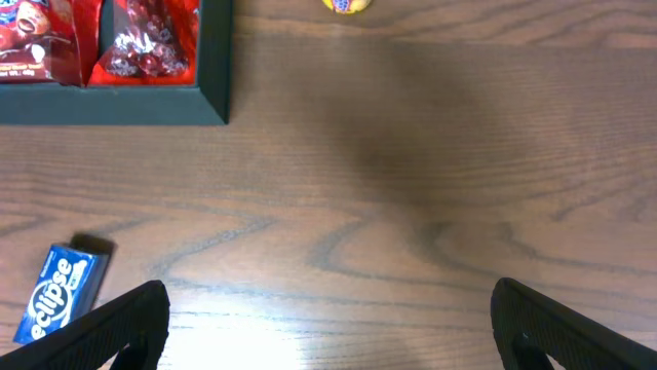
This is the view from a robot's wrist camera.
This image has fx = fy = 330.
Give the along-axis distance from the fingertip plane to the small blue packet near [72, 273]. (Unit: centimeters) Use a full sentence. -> Ignoring sideways offset, the small blue packet near [72, 273] is ahead of the fingertips along the gripper's pointing direction by 13.4 cm.
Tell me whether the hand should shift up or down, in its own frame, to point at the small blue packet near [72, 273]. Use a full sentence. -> In the end effector's frame, the vertical direction toward the small blue packet near [72, 273] is down.
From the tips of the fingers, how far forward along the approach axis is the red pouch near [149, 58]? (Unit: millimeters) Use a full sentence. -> Along the tool axis, the red pouch near [149, 58] sits beyond the tool tip by 221 mm.
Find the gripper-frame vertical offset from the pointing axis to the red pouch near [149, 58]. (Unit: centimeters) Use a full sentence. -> The TCP, moving up or down in the end effector's frame to center on the red pouch near [149, 58], needs to go 5.2 cm up.
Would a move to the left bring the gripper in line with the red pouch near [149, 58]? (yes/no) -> yes
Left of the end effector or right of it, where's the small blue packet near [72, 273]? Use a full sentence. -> Relative to my fingers, the small blue packet near [72, 273] is on my left.
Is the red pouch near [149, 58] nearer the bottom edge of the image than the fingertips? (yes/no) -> No.
